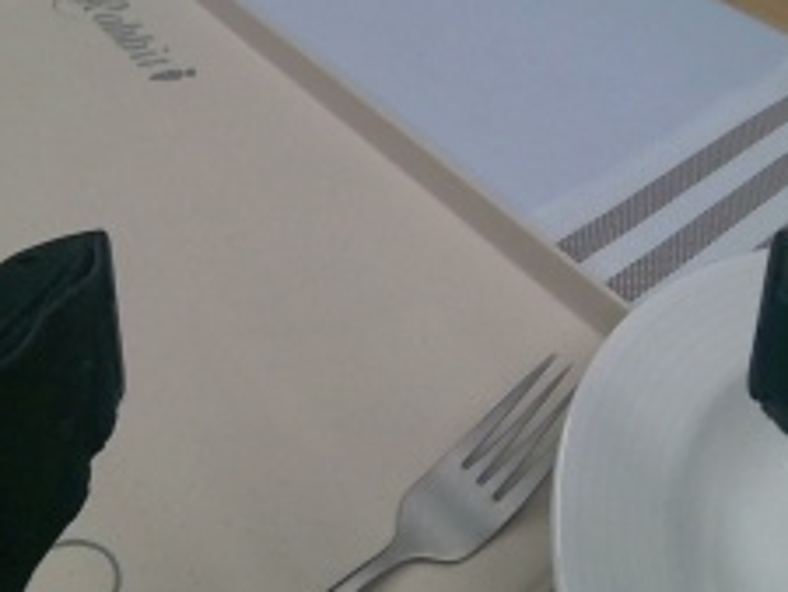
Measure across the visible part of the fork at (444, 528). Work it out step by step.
True span ≈ 2.3 cm
Edges: (408, 492), (472, 556)
Apparent span = √((472 − 408)² + (556 − 492)²) = 91 px
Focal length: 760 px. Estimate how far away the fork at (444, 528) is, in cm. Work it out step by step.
Depth = focal length × true span / apparent span = 760 × 2.3 / 91 = 19.2 cm
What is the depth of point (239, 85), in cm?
33.3
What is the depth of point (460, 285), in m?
0.257
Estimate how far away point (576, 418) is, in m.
0.185
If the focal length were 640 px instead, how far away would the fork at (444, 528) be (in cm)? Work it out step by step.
Depth = focal length × true span / apparent span = 640 × 2.3 / 91 = 16.2 cm
